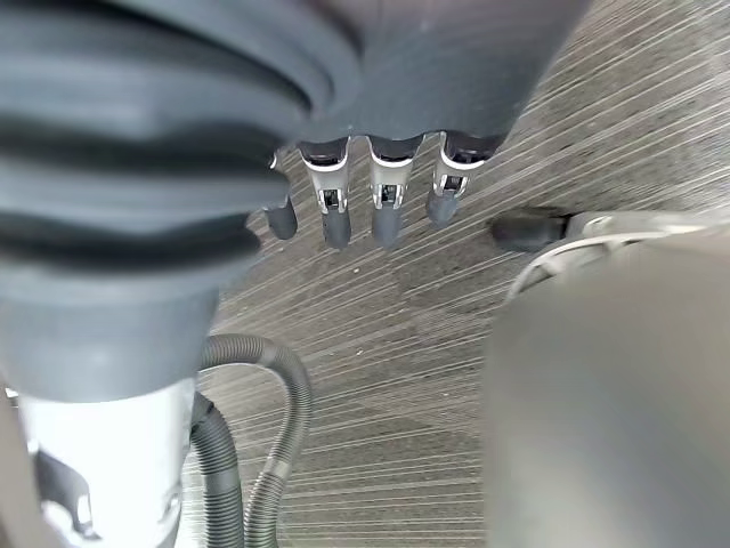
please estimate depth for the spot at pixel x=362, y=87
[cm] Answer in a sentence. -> Seen from the camera, the spot at pixel x=362, y=87 lies at a depth of 6.9 centimeters.
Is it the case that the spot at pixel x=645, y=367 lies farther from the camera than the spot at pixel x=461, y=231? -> no
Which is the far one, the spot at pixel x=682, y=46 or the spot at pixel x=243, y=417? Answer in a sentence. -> From the camera's viewpoint, the farther of the spot at pixel x=682, y=46 and the spot at pixel x=243, y=417 is the spot at pixel x=243, y=417.
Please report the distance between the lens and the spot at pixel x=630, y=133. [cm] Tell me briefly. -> The depth of the spot at pixel x=630, y=133 is 48.4 centimeters.
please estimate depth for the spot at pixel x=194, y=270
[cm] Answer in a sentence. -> The distance from the camera to the spot at pixel x=194, y=270 is 5.7 centimeters.
